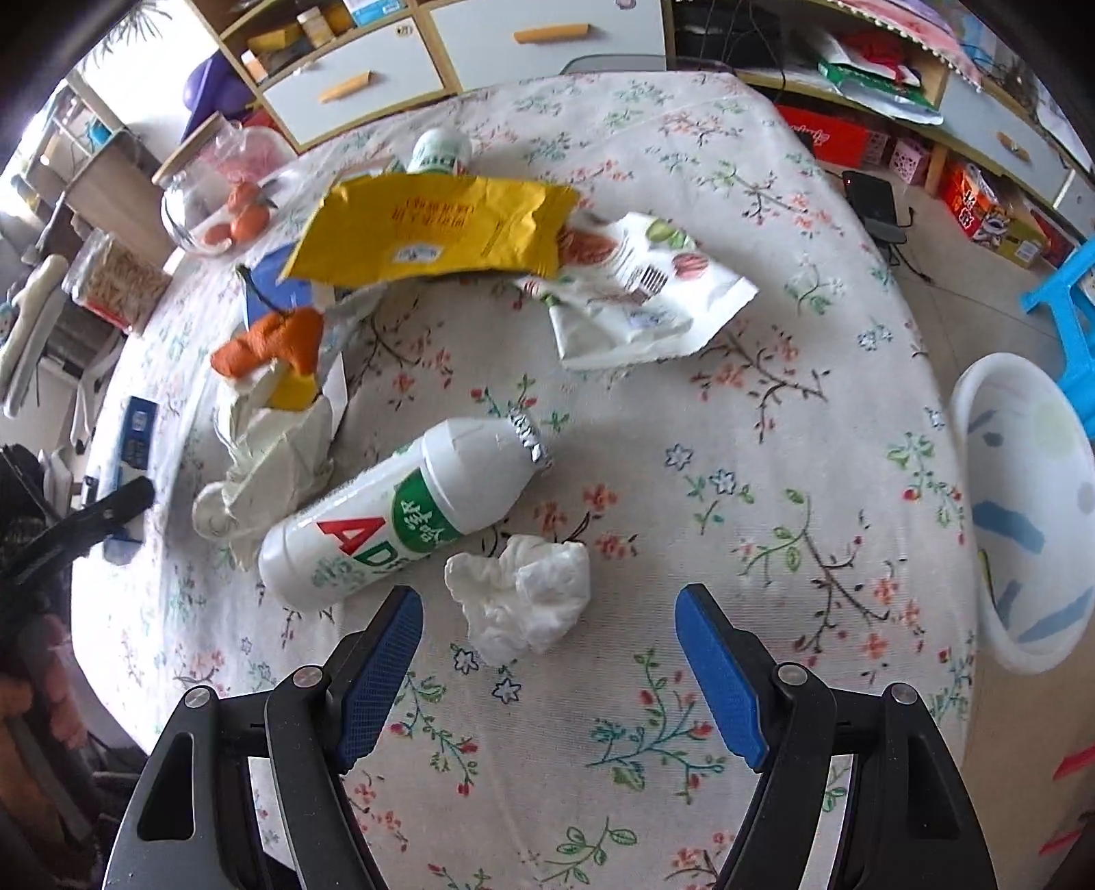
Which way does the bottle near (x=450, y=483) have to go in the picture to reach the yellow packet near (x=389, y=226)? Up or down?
Up.
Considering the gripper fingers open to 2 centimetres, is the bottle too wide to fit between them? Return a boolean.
True
